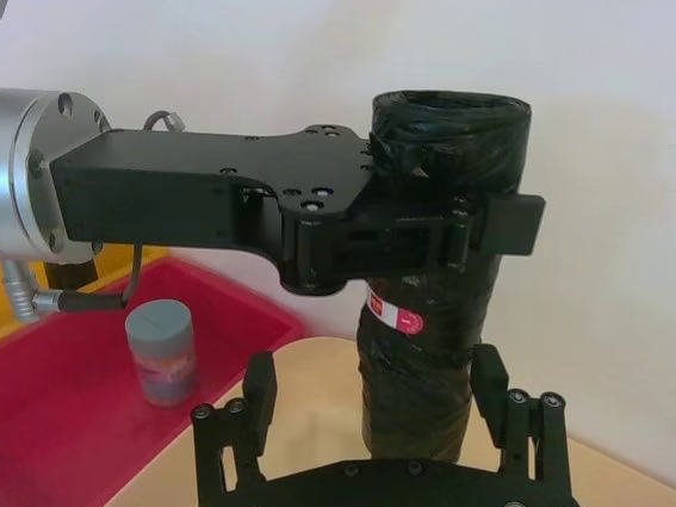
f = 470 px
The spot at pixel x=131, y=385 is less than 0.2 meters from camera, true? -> no
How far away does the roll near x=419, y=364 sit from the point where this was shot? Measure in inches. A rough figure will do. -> about 7 inches
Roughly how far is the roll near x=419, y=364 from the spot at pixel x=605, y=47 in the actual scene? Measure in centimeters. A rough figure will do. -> about 18 centimeters
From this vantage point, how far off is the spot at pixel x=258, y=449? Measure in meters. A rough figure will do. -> about 0.14 meters
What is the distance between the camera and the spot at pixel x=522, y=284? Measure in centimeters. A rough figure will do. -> about 30 centimeters
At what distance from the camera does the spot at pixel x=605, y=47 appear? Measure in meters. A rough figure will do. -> about 0.22 meters
